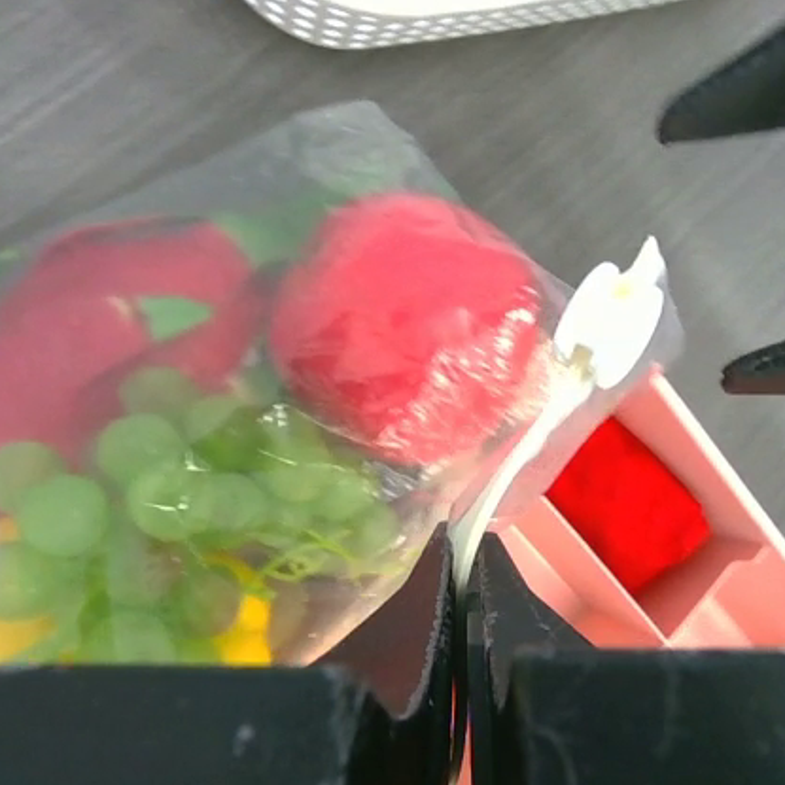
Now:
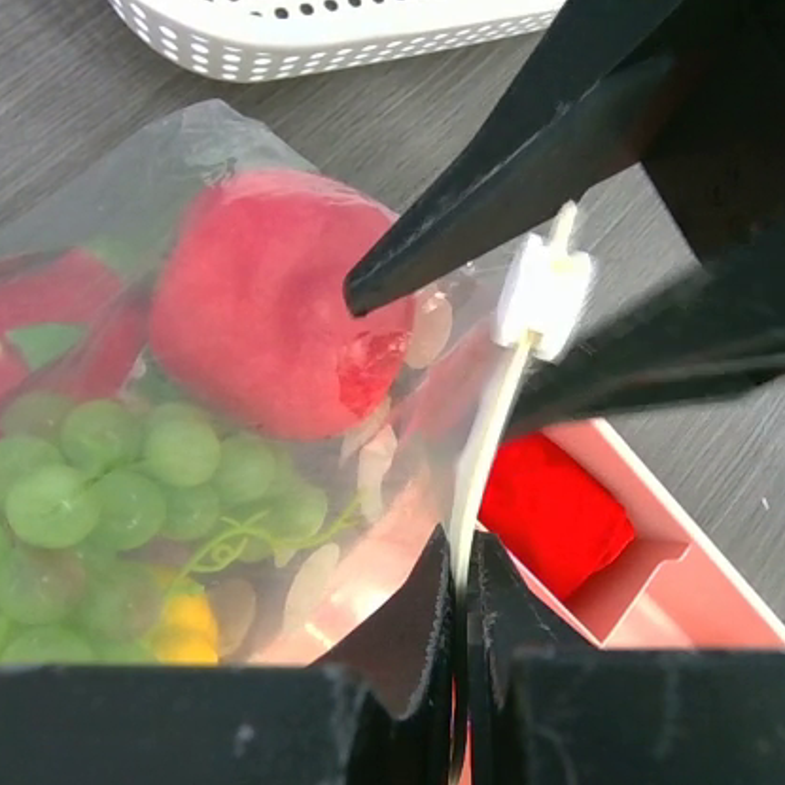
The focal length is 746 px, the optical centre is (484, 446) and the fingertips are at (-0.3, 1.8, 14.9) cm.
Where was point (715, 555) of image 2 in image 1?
out of view
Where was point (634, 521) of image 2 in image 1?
[710, 518]
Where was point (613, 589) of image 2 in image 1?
[683, 586]
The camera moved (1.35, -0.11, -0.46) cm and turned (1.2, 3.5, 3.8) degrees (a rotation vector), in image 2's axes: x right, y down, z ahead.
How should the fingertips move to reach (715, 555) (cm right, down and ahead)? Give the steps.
Match in image 1: out of view, so can't triangulate
Depth by eye: about 32.5 cm
Right of the camera = (x - centre x) * depth / focal length = (715 - 484) * 32.5 / 746 = 10.1 cm
Down from the camera = (y - centre y) * depth / focal length = (555 - 446) * 32.5 / 746 = 4.7 cm
Offset = (right, down, depth) - fingertips = (10.1, 4.7, 32.5) - (-0.3, 1.8, 14.9) = (10.4, 2.9, 17.6) cm
Between the fingers? no
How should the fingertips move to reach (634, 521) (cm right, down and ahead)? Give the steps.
Match in image 1: (710, 518)
Lens distortion: small
Without the rotation = (710, 518) rotated by (-1.2, -3.5, -3.8) degrees = (666, 519)
Disparity in x = 666 - 634 = 32 px
Pixels from centre = 666 - 484 = 182 px
Depth = (focal length * move right - pixels from centre * move ahead) / disparity = (746 * 1.35 - 182 * (-0.46)) / 32 = (1007.1 - (-83.72)) / 32 = 1090.82 / 32 = 34.1 cm
Right of the camera = (x - centre x) * depth / focal length = (634 - 484) * 34.1 / 746 = 6.9 cm
Down from the camera = (y - centre y) * depth / focal length = (521 - 446) * 34.1 / 746 = 3.4 cm
Offset = (right, down, depth) - fingertips = (6.9, 3.4, 34.1) - (-0.3, 1.8, 14.9) = (7.2, 1.6, 19.2) cm
Between the fingers? no
